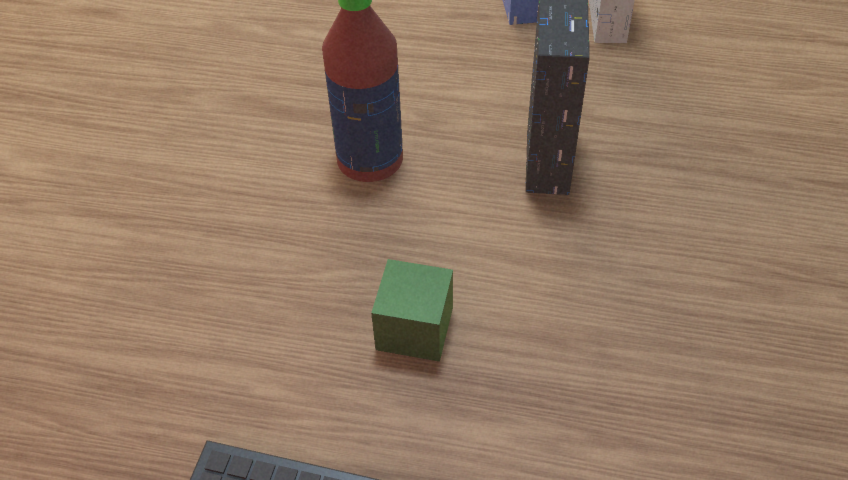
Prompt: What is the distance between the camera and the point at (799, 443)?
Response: approximately 77.7 centimetres

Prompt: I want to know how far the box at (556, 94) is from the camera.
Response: approximately 84.9 centimetres

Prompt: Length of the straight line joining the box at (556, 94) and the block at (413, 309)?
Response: approximately 23.2 centimetres

